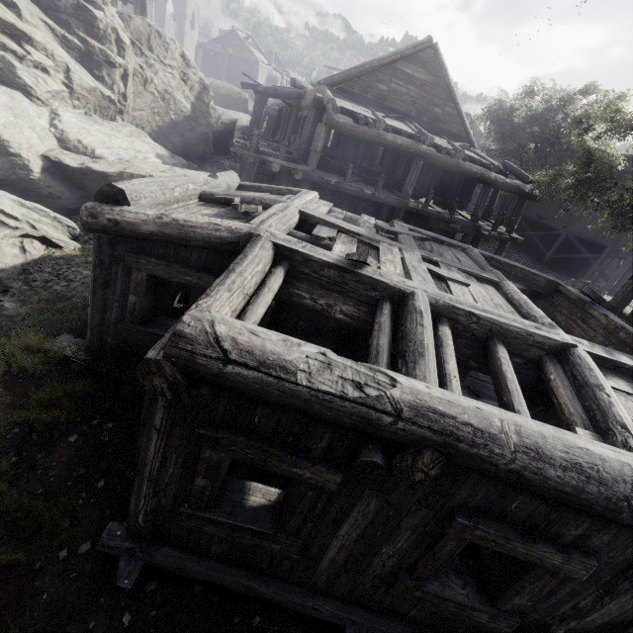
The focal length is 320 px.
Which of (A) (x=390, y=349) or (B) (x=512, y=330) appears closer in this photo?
(A) (x=390, y=349)

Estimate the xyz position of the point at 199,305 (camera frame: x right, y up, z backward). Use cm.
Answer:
(-111, 11, -300)

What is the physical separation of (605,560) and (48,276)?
10132 mm

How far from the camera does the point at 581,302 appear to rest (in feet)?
23.8

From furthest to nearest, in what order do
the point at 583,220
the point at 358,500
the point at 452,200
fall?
1. the point at 583,220
2. the point at 452,200
3. the point at 358,500

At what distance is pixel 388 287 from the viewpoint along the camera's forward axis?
4.21 m

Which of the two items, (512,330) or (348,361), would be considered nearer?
(348,361)

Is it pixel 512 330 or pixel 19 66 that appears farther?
pixel 19 66

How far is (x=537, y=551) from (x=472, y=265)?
5471mm

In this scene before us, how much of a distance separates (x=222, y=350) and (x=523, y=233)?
3302 cm

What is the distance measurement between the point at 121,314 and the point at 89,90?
1161 centimetres

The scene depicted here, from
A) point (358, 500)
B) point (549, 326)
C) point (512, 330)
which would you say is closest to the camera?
point (358, 500)

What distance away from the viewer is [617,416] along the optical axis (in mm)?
3391

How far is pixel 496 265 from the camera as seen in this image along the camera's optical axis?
8297 millimetres

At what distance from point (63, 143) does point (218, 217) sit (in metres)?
8.13

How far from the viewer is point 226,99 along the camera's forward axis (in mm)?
37781

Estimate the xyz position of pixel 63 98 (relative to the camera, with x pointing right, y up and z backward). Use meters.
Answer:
(-8.73, 7.53, -10.93)

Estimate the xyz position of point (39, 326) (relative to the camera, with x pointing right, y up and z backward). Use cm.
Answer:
(-514, -19, -586)

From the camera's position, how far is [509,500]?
107 inches

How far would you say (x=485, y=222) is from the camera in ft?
58.4

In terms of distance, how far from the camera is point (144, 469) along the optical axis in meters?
3.05

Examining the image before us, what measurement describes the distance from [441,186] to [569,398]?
1853 centimetres

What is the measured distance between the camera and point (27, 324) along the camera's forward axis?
5918 millimetres
